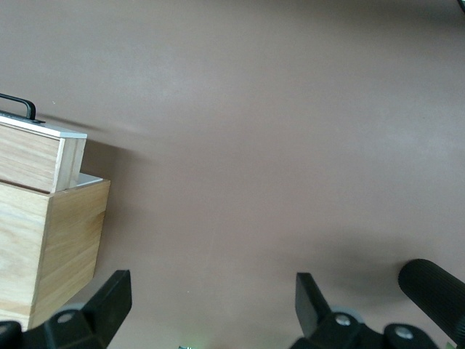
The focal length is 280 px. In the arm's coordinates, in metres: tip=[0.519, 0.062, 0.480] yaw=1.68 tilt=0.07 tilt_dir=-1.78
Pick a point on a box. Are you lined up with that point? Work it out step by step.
Box: pixel (51, 232)
Where the gripper would land: (242, 181)
Error right in the image ≈ -0.328 m
Error up in the image ≈ -0.065 m
Image right, in the arm's axes = (cos(yaw), sin(yaw)) = (cos(1.68), sin(1.68)) = (-0.109, 0.994)
Image up, in the arm's axes = (-sin(yaw), cos(yaw)) = (-0.994, -0.109)
Move = error right × image right + error up × image up = -0.328 × (-0.109, 0.994) + (-0.065) × (-0.994, -0.109) = (0.100, -0.319) m
Target = tip + move = (0.519, 0.062) + (0.100, -0.319) = (0.619, -0.257) m
Distance to move = √(0.100² + (-0.319)²) = 0.334 m
Lined up (within 0.02 m)? 0.334 ≥ 0.02, so no
